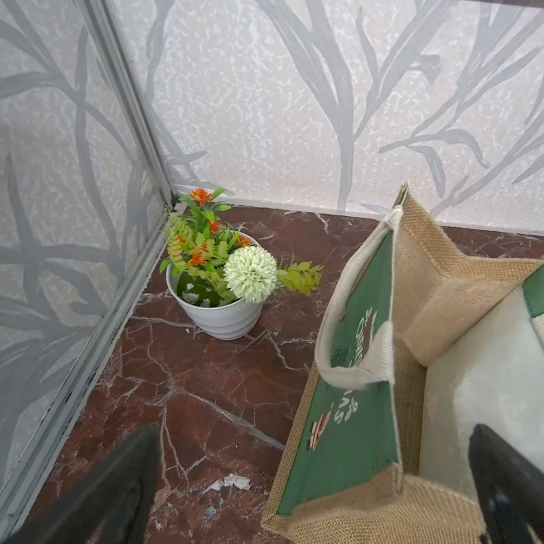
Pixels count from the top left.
Question: Would you need to slide right to line up with the flower pot at (x=229, y=322)? Answer yes or no.
Answer: No.

Question: What's the range from the camera to the flower pot at (x=229, y=322) in centimeters?
Answer: 40.4

